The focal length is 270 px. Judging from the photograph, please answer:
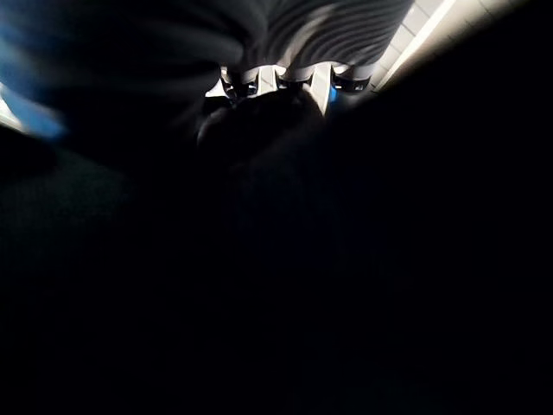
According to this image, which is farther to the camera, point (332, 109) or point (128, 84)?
point (332, 109)

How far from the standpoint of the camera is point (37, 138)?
0.068 meters

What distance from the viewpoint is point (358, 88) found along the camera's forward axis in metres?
0.091

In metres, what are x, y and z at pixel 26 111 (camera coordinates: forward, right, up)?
(0.067, -0.058, 0.027)

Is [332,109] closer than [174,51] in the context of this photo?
No

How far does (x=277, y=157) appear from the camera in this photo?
3.50 inches

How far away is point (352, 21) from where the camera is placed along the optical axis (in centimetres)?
7.2

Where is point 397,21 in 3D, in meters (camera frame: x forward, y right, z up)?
(0.071, 0.035, 0.052)

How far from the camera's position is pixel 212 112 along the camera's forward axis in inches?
4.06

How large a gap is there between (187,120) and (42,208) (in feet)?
0.139

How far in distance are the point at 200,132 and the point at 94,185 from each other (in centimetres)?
4.5

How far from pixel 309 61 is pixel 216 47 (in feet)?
0.118

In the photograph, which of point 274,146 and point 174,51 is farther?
point 274,146

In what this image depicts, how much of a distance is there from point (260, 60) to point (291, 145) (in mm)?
29

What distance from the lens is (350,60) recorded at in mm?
82

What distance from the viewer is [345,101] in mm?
95

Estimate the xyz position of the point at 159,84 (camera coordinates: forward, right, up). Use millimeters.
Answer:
(67, -25, 33)

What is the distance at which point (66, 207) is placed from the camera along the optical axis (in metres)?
0.060

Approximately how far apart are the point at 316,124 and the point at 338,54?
20 mm

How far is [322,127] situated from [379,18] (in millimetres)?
31

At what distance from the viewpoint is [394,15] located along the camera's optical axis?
71 mm
